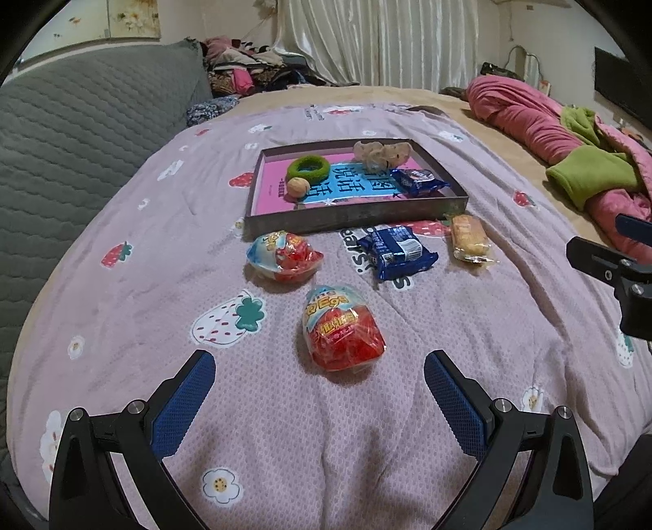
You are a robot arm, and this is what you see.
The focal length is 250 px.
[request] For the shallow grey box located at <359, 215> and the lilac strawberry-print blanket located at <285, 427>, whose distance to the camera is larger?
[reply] shallow grey box
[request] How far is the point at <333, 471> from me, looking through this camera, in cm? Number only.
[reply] 13.2
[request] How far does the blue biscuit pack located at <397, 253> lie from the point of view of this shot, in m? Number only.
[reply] 0.232
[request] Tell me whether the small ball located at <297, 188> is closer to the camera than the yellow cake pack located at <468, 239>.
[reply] no
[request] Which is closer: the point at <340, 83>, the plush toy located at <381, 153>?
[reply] plush toy located at <381, 153>
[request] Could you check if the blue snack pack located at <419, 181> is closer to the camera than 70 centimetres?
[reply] yes
